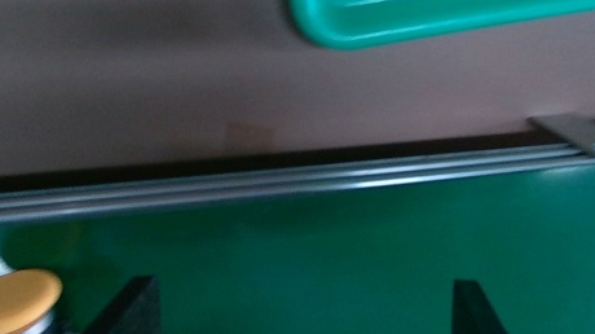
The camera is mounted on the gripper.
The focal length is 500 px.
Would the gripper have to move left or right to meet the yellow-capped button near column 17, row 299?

Left.

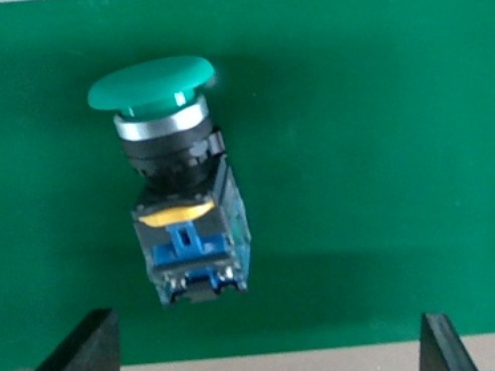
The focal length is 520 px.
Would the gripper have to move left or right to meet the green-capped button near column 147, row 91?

Left.

